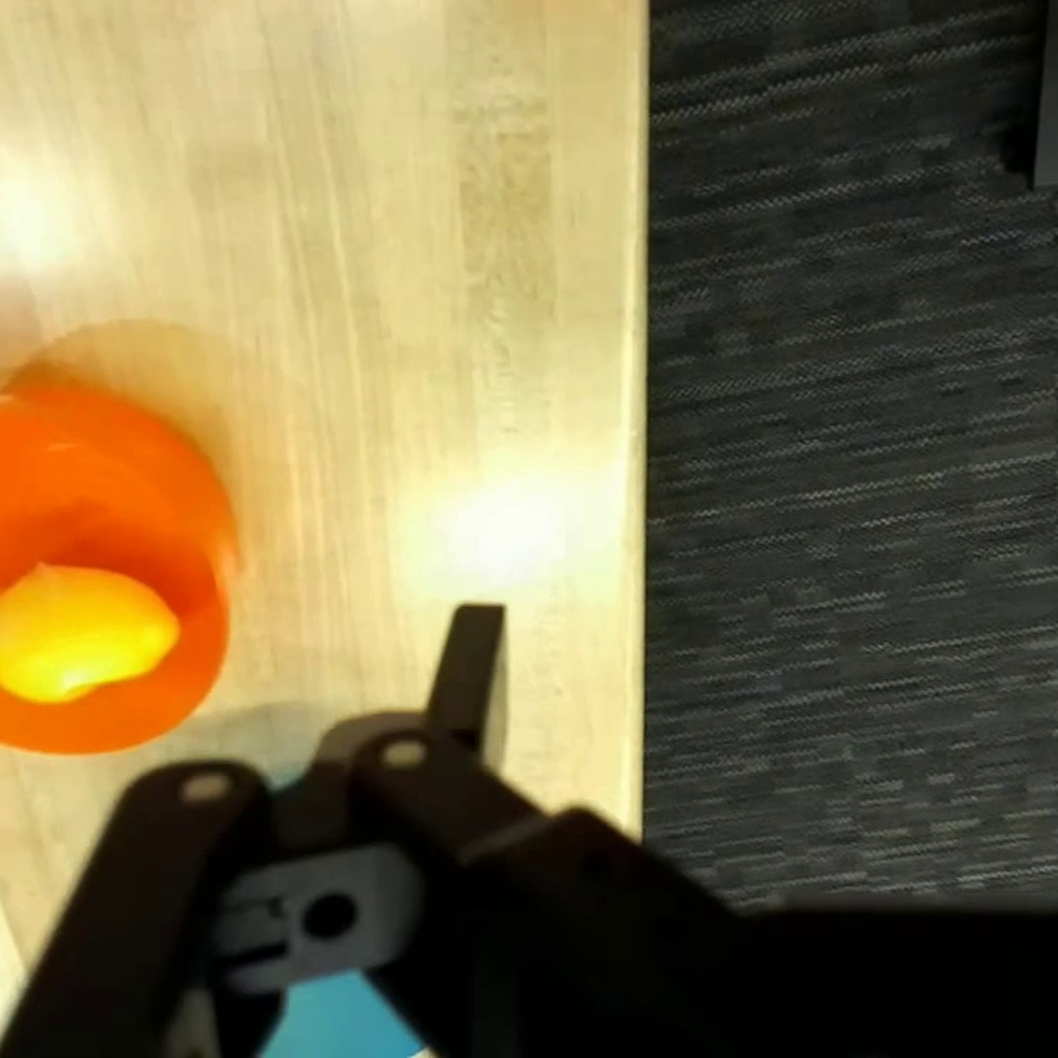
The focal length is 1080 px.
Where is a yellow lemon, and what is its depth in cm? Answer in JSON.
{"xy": [81, 629], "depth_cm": 33.0}
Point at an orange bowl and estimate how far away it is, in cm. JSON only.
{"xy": [22, 479], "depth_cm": 34.5}
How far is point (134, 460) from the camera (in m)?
0.325
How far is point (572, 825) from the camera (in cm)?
9.4
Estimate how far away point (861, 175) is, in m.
1.353
